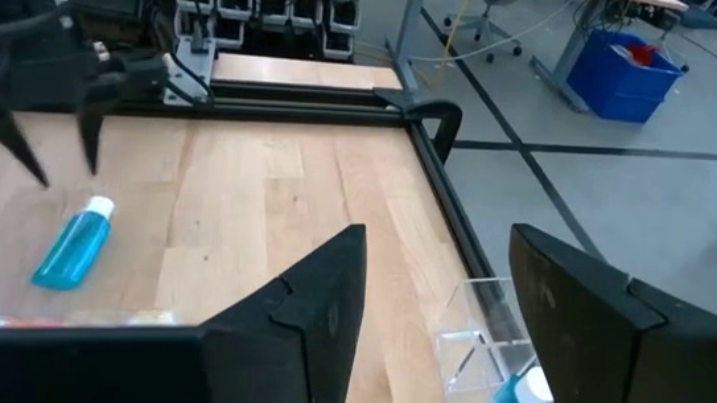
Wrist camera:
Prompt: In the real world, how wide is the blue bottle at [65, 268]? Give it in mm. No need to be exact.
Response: Around 36 mm across.

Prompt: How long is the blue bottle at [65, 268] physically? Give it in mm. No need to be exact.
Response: About 90 mm.

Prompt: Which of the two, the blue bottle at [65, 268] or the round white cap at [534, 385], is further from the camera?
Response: The blue bottle is farther.

